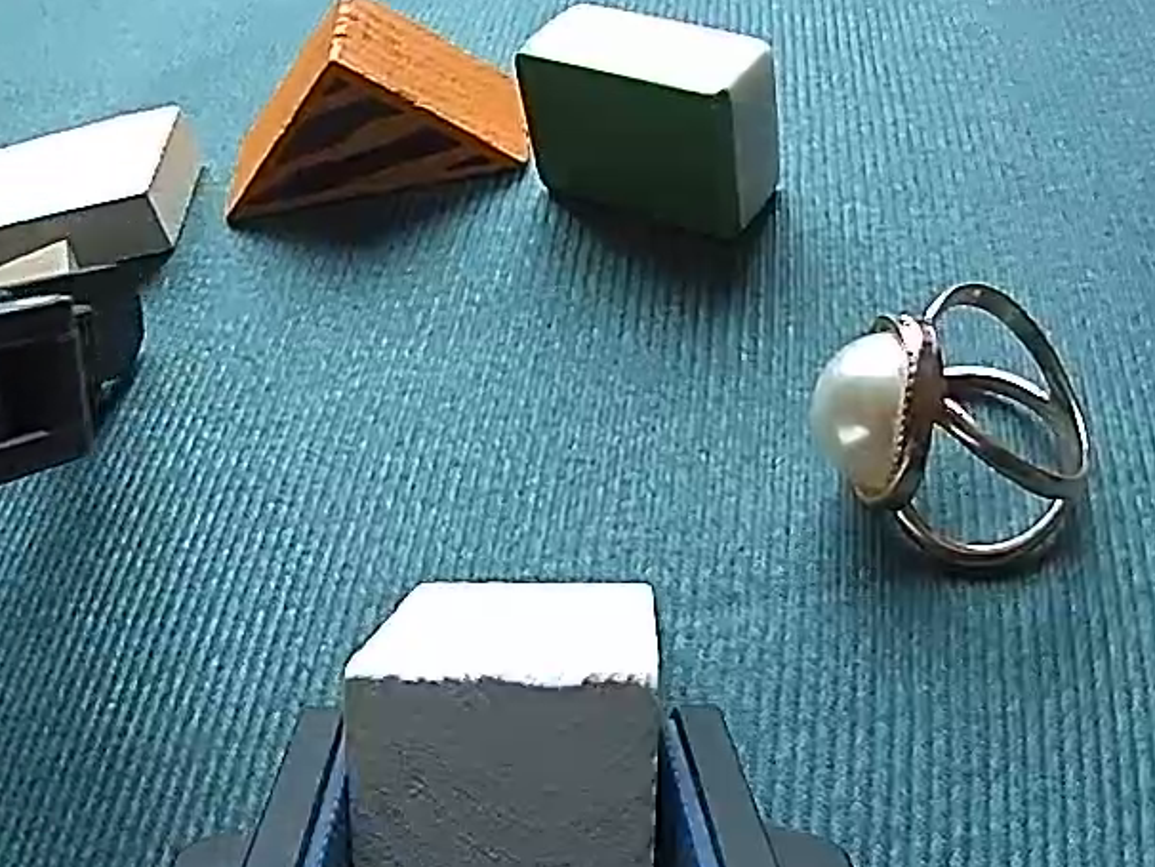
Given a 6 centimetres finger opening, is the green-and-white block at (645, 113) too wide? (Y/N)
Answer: N
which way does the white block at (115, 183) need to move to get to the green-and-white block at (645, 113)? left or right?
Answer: right
